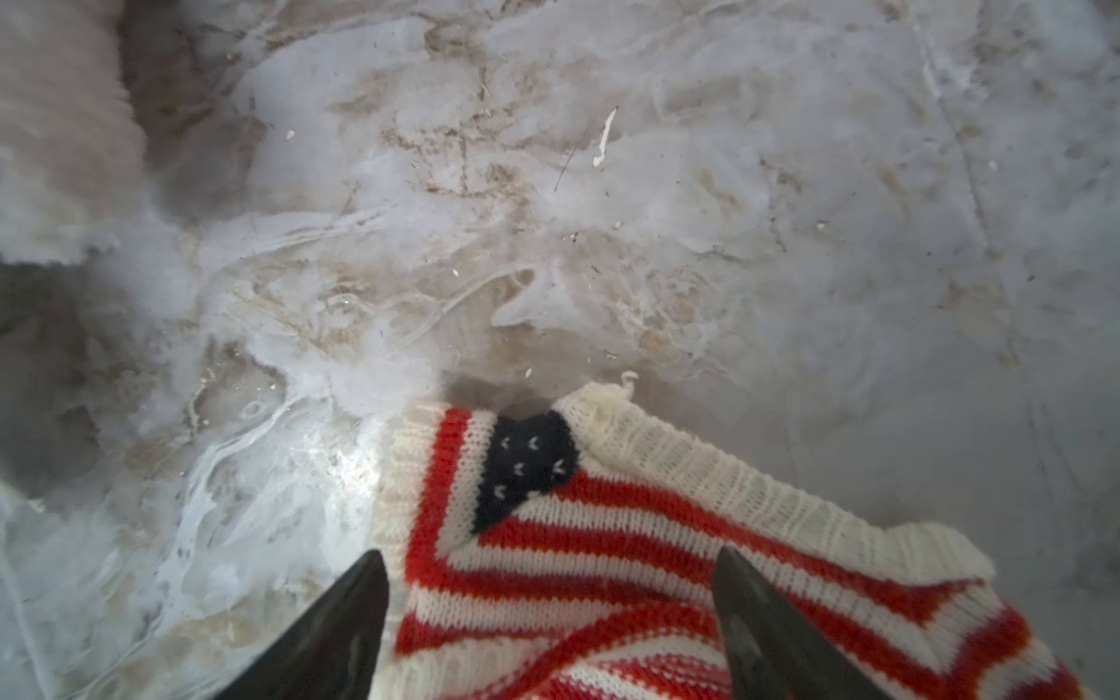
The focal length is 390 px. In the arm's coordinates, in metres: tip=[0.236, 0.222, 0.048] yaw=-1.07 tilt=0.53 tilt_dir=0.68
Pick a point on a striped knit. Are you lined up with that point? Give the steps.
Striped knit: at (550, 560)
Where the gripper would land: (554, 531)
Error right in the picture ~ -0.001 m
Error up in the picture ~ -0.008 m
Picture right, in the arm's axes = (cos(yaw), sin(yaw)) = (cos(-1.07), sin(-1.07)) = (0.480, -0.877)
Picture up, in the arm's axes = (-sin(yaw), cos(yaw)) = (0.877, 0.480)
Move = error right * picture right + error up * picture up = -0.001 * (0.480, -0.877) + (-0.008) * (0.877, 0.480) = (-0.007, -0.003) m
New position = tip + move = (0.236, 0.222) + (-0.007, -0.003) = (0.229, 0.219) m
Distance to move = sqrt((-0.007)**2 + (-0.003)**2) = 0.008 m
Lined up (within 0.02 m)? 0.008 < 0.02, so yes
